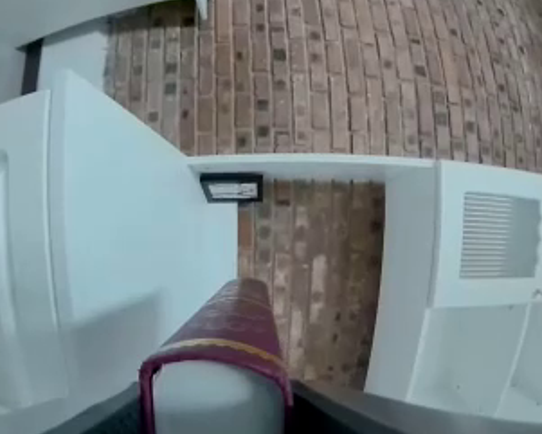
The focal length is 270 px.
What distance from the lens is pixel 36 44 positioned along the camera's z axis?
0.736m

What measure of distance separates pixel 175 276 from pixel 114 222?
8.93 inches

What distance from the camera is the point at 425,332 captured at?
553mm

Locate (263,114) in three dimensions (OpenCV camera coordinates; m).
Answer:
(-0.016, -0.321, 0.845)

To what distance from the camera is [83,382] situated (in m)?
0.171

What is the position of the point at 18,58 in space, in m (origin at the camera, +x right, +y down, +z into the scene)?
(-0.907, -0.652, 0.701)

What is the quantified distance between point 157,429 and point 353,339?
0.918 m

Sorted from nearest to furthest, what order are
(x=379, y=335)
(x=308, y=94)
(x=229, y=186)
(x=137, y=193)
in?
(x=137, y=193) < (x=229, y=186) < (x=379, y=335) < (x=308, y=94)

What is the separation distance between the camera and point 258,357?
0.072m

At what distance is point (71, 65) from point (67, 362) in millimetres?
1059

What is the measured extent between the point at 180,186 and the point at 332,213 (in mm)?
509

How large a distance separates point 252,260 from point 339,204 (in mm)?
317

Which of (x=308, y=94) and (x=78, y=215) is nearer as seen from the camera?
(x=78, y=215)

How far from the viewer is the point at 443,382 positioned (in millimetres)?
792

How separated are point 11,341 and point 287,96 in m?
0.891

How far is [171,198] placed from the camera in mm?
434

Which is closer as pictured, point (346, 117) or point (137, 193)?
point (137, 193)

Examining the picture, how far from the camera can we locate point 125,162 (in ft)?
0.891

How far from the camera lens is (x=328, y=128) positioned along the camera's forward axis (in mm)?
852

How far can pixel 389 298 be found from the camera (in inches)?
28.64

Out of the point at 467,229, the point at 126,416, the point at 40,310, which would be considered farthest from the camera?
the point at 467,229

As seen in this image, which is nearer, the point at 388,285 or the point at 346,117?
the point at 388,285

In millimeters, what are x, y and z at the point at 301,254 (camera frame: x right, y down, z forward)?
(96, 116, 850)
